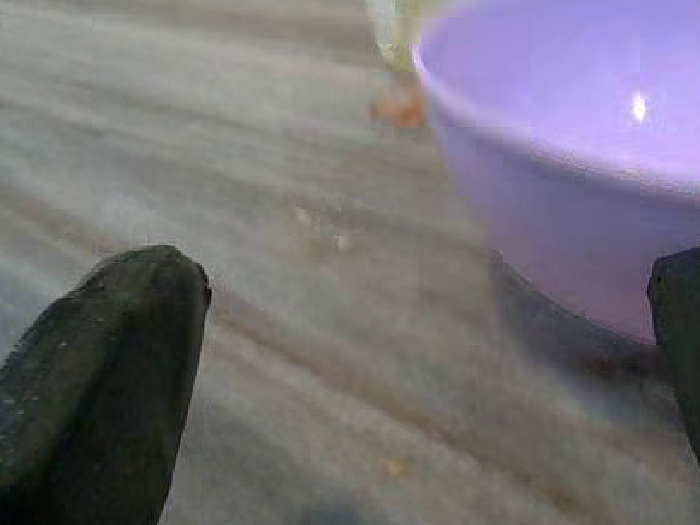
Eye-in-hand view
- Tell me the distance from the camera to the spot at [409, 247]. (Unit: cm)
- 18.8 centimetres
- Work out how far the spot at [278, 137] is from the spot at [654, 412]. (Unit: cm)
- 17.6 centimetres
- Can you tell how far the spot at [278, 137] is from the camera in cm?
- 26.2 centimetres
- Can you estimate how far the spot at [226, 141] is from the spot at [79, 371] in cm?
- 20.6 centimetres
